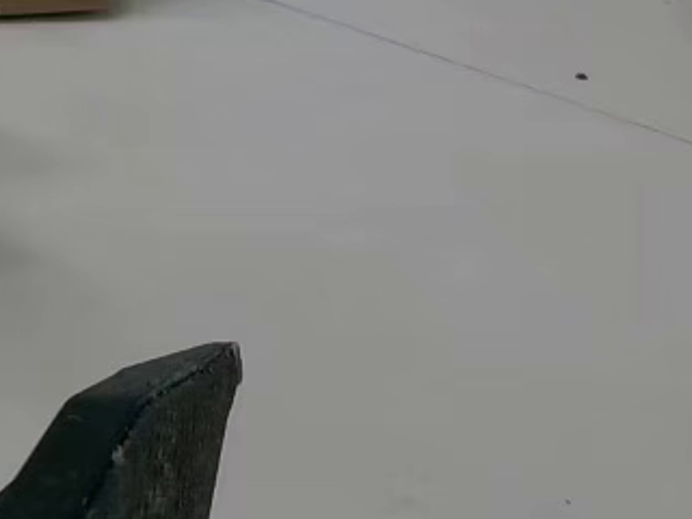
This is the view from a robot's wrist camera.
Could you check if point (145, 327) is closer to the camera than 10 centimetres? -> no
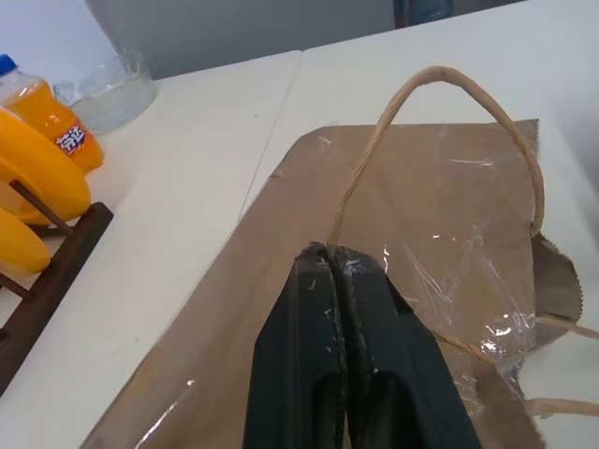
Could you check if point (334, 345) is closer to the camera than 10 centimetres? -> yes
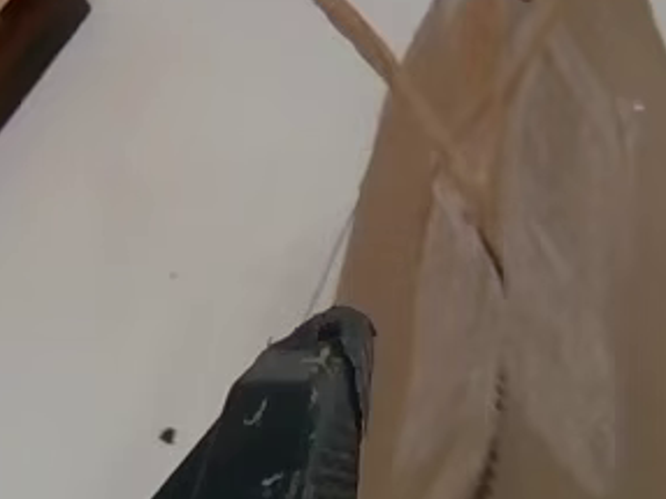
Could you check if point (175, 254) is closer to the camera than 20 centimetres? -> no
